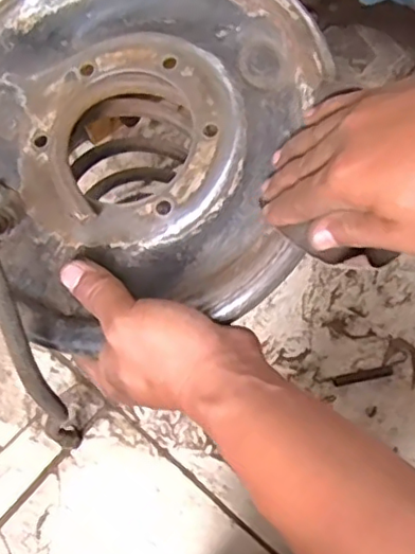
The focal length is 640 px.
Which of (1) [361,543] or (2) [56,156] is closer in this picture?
(1) [361,543]

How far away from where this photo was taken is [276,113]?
1.318 ft

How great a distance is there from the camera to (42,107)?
42.8 centimetres

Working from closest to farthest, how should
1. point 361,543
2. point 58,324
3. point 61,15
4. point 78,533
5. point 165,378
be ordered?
point 361,543, point 165,378, point 58,324, point 61,15, point 78,533

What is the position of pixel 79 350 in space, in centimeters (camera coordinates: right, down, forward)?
(-7.4, 4.2, 38.2)

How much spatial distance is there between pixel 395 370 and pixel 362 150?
410 mm

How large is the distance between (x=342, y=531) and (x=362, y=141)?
16.9 cm

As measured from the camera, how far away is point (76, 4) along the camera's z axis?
44.6 centimetres

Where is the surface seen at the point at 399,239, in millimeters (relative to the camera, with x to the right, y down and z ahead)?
(89, -17, 294)

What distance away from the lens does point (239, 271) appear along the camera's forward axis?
36.9 cm

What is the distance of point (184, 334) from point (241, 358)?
33 mm

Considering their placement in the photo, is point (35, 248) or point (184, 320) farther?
point (35, 248)

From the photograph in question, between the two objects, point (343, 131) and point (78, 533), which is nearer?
point (343, 131)

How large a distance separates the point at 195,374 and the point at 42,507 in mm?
380

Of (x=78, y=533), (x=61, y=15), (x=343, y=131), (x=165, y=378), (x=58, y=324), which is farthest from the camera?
(x=78, y=533)

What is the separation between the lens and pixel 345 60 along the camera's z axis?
74.7cm

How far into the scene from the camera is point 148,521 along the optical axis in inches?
24.68

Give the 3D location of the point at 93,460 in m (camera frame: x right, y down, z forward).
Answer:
(-0.111, 0.180, 0.649)

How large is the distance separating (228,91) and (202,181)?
6.2cm

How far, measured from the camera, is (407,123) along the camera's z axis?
279 millimetres

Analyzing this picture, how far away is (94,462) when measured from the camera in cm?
64.8

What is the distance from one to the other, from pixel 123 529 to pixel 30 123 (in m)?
0.396

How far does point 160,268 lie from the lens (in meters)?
0.401
